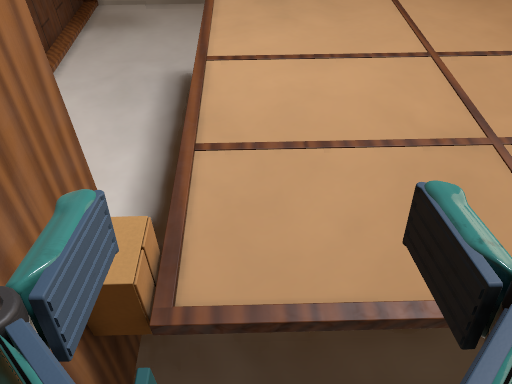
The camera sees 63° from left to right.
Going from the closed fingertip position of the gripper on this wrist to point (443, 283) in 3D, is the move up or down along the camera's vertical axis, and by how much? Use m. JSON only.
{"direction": "down", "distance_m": 0.017}

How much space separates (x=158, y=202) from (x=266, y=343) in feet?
2.122

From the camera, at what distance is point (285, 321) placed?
0.583m

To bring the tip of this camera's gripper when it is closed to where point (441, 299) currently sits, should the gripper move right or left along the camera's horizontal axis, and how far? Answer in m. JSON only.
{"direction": "right", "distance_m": 0.050}

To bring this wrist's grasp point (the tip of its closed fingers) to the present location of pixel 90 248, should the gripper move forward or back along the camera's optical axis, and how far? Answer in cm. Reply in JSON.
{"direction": "back", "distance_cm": 1.9}

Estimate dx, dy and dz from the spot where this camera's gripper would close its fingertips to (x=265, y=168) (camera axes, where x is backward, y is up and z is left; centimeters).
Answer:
(-69.4, 5.5, -1.7)

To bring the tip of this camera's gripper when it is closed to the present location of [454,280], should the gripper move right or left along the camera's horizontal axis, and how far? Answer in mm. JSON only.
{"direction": "right", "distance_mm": 50}

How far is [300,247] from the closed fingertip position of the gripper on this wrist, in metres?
0.562

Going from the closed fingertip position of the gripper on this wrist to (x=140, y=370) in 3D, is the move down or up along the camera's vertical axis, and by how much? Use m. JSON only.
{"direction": "down", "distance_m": 0.150}

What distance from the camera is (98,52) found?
2.326 m

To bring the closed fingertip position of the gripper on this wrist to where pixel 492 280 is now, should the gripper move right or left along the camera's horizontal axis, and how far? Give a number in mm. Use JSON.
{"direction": "right", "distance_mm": 52}

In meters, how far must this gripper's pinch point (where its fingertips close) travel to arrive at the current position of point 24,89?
0.428

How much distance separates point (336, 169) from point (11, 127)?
57.3cm

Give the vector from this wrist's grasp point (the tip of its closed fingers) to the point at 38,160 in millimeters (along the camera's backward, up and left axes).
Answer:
(-348, 44, 255)

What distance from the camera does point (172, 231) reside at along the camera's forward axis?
702mm

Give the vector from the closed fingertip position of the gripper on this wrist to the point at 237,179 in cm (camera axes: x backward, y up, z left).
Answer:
(-67.1, 3.2, 3.8)

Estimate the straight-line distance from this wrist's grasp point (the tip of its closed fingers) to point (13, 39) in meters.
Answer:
0.430

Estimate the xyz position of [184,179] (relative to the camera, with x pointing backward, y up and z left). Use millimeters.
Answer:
(-795, 24, 137)

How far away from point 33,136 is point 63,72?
1933 mm

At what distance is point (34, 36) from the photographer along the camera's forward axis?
1.577ft
